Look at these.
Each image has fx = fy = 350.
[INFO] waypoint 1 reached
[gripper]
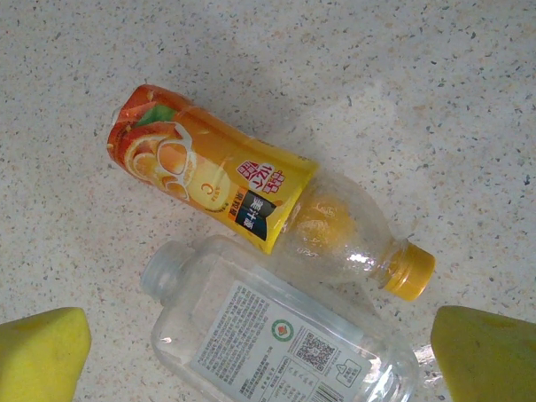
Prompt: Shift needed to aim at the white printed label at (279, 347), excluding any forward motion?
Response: Move 1.2 cm to the right and 8.7 cm down.

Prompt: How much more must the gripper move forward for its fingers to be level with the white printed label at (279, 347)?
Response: 6.5 cm ahead.

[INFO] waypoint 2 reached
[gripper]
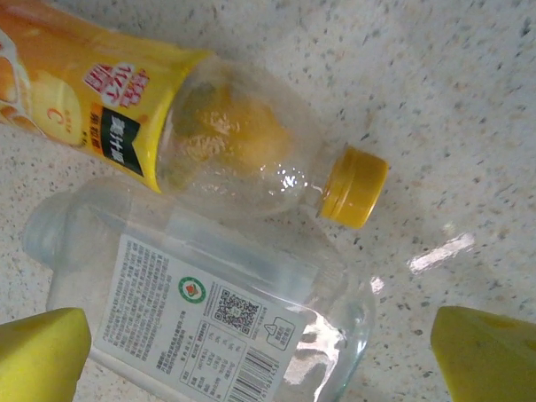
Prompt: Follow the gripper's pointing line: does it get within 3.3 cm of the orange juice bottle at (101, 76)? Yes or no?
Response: no

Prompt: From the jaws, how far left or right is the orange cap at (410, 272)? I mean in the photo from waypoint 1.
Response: Around 8.1 cm to the right.

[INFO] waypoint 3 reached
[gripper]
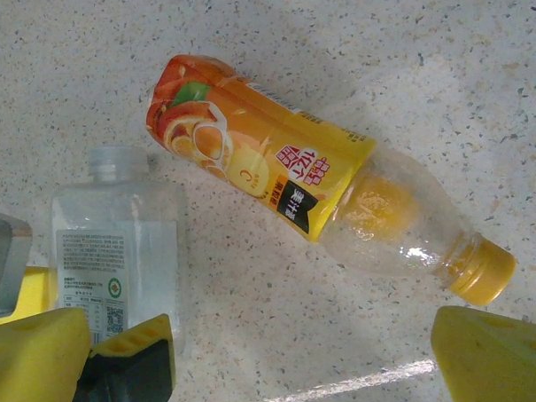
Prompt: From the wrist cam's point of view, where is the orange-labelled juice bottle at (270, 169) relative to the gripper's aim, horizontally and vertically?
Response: 0.7 cm to the right and 0.6 cm up, then it's aligned.

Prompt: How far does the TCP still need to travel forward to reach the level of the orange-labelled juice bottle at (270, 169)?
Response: The orange-labelled juice bottle at (270, 169): 9.4 cm.

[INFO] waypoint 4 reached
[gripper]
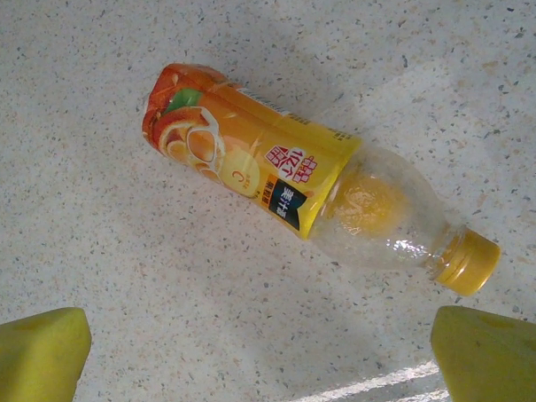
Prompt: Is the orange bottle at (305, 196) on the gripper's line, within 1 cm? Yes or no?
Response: no

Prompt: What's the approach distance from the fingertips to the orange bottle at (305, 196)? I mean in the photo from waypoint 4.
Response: 8.4 cm ahead.

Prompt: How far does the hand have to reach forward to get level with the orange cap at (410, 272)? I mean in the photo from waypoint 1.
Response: Looks like 7.7 cm.

